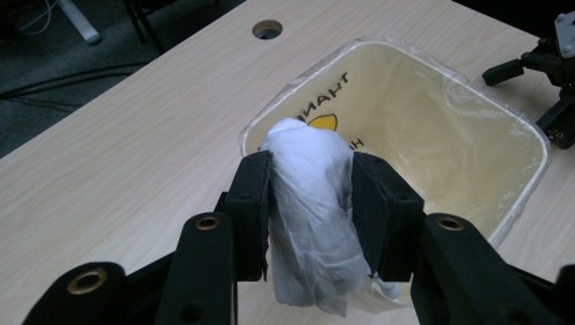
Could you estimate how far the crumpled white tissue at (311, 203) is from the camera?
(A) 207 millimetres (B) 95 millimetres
B
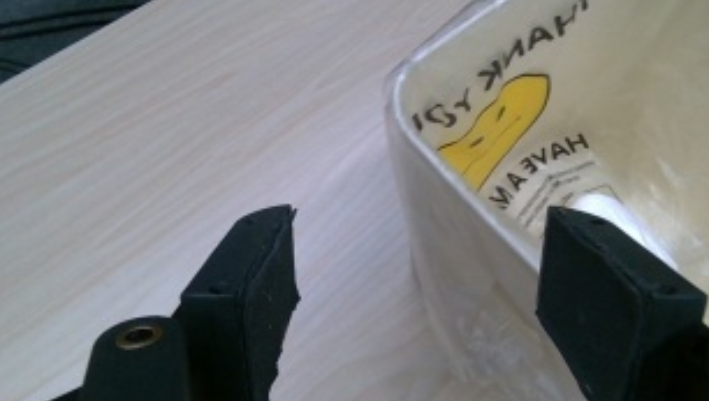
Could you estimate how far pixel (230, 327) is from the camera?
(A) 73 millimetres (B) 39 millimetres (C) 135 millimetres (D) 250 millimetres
A
